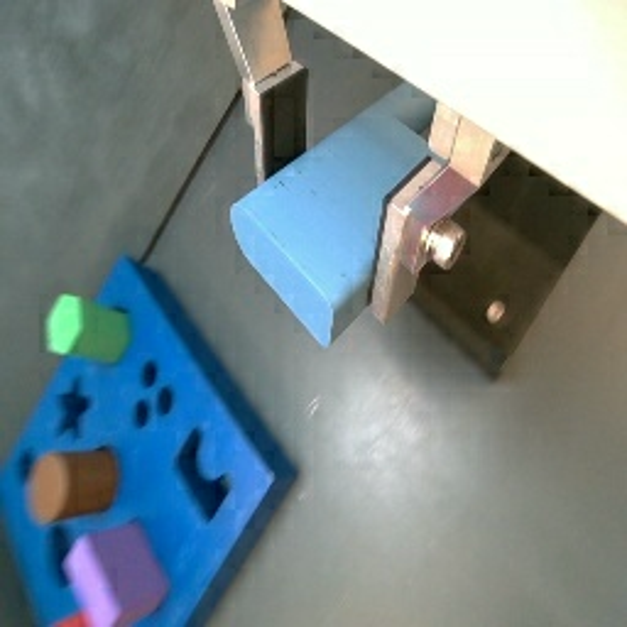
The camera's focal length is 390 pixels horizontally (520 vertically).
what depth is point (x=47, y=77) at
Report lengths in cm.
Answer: approximately 35.6 centimeters
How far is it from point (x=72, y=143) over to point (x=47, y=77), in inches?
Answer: approximately 1.8 inches
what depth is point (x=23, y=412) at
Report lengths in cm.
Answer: approximately 42.3 centimeters
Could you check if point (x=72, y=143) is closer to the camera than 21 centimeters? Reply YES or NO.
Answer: NO
